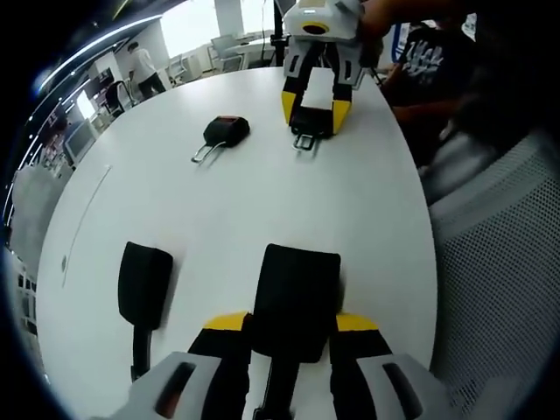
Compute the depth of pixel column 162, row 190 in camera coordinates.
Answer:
Around 19 centimetres.
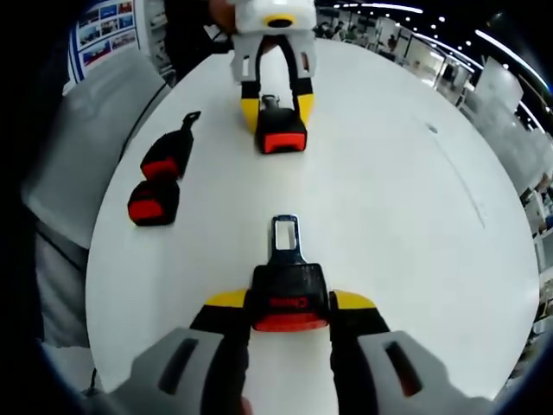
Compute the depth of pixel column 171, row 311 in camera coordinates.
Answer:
Around 11 centimetres.
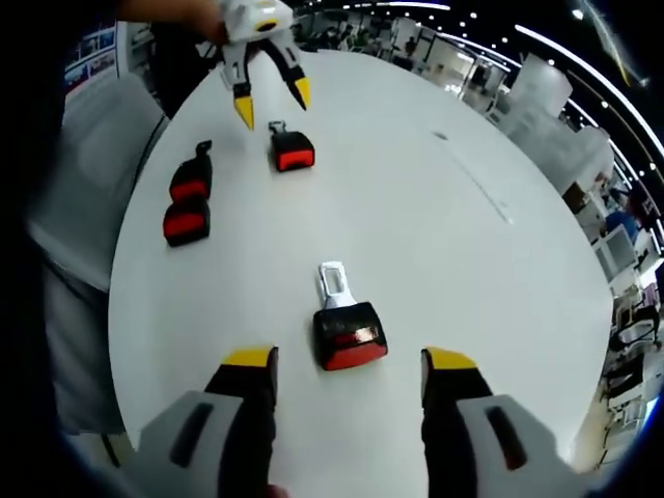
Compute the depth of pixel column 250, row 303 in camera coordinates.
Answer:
Around 18 centimetres.
